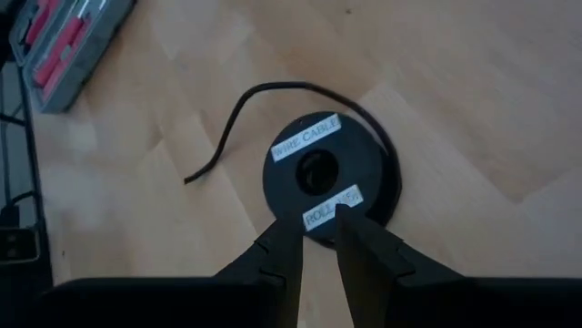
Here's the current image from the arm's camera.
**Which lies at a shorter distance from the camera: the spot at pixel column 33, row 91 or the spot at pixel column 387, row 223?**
The spot at pixel column 387, row 223

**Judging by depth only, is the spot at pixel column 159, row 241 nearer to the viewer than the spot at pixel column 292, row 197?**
Nope

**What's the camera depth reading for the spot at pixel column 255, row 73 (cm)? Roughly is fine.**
24 centimetres

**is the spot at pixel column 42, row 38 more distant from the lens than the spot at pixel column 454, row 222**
Yep

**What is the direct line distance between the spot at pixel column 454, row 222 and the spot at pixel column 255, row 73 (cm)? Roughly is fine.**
18 centimetres

